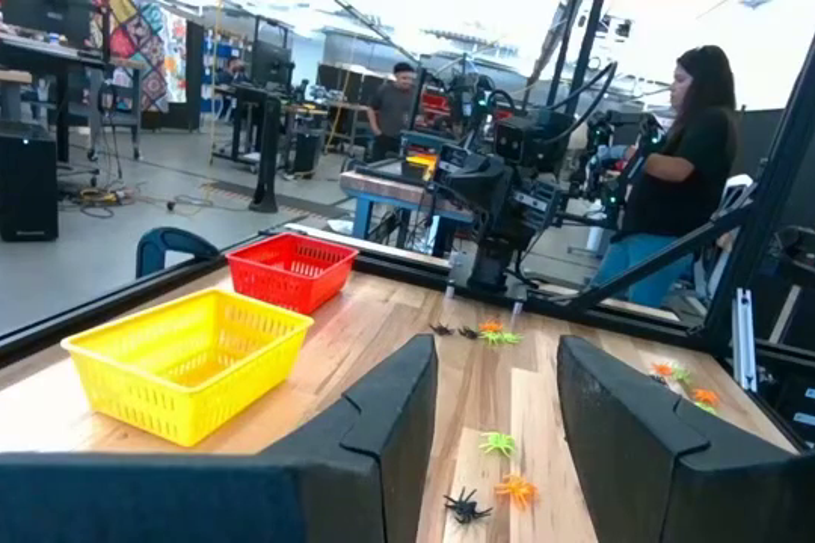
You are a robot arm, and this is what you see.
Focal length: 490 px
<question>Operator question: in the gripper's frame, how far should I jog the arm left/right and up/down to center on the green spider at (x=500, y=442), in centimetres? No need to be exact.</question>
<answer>3 centimetres to the right / 23 centimetres down</answer>
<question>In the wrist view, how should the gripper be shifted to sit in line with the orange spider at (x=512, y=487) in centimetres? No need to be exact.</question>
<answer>3 centimetres to the right / 23 centimetres down</answer>
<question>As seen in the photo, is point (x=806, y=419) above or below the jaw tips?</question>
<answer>below</answer>
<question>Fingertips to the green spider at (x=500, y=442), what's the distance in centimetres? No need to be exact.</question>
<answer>34 centimetres</answer>
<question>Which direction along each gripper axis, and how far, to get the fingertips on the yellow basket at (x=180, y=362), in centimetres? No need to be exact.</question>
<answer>26 centimetres to the left / 16 centimetres down / 28 centimetres forward</answer>
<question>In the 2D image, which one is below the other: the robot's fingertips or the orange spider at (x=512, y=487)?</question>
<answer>the orange spider at (x=512, y=487)</answer>
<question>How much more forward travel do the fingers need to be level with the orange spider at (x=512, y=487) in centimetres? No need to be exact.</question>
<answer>20 centimetres</answer>
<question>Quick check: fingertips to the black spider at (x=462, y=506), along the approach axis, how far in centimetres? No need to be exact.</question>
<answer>17 centimetres</answer>
